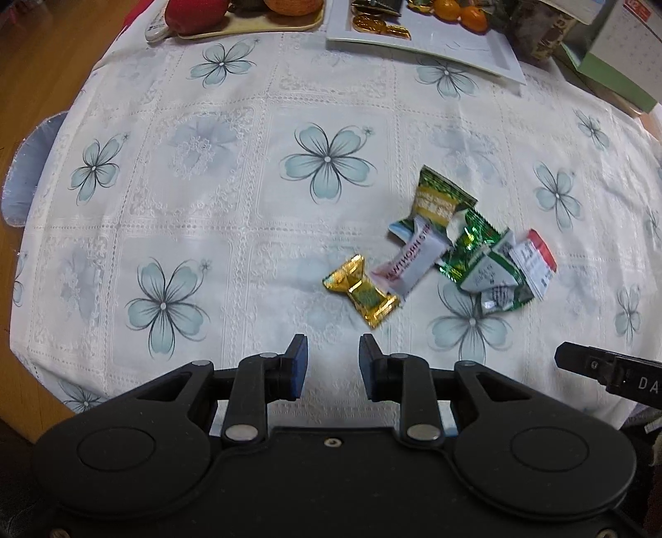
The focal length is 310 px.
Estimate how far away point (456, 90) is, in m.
0.283
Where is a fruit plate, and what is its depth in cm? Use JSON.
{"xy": [265, 21], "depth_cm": 29.0}
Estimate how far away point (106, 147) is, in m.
0.248
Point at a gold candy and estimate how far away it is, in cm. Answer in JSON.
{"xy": [348, 279], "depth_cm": 22.7}
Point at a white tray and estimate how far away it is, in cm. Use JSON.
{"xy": [490, 53], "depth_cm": 30.1}
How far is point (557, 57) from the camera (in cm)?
32.9
